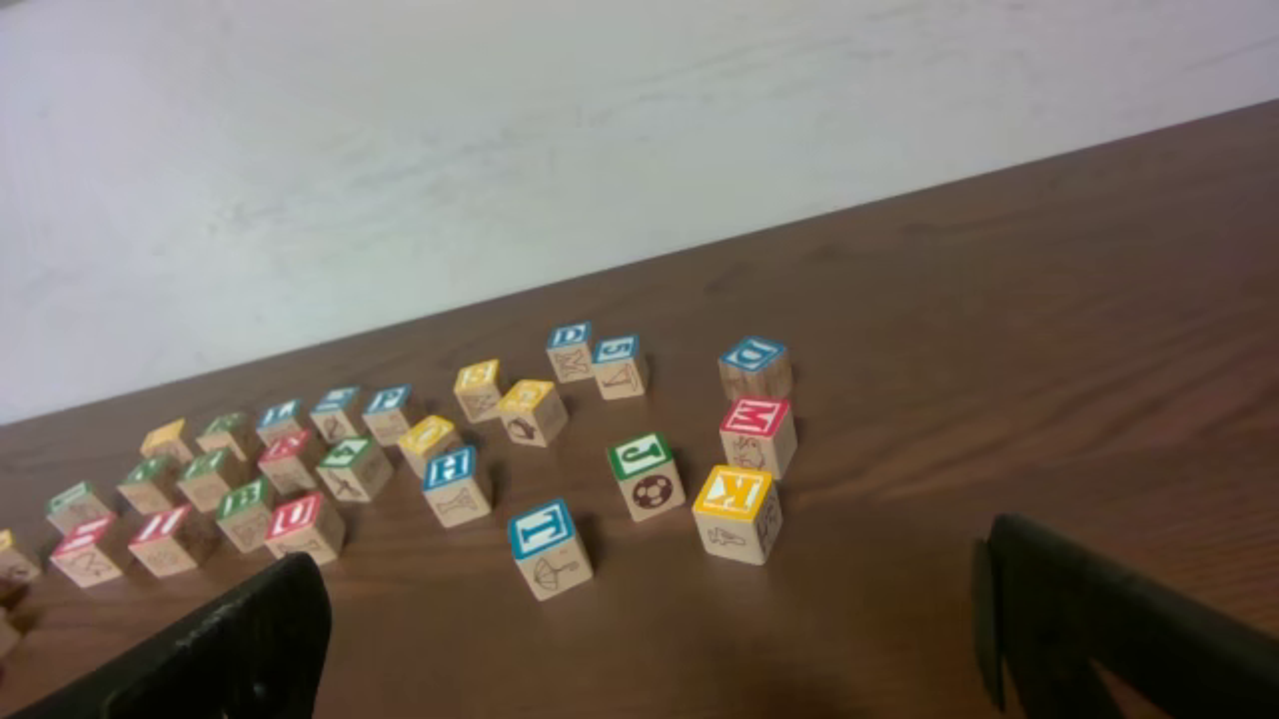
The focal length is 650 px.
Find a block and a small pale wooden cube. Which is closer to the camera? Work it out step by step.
Block: at (734, 508), depth: about 28.9 cm
Small pale wooden cube: at (534, 416), depth: about 40.5 cm
Comparison: 28.9 < 40.5
Closer to the camera: block
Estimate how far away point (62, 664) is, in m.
0.372
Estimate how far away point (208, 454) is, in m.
0.474
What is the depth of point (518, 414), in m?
0.410
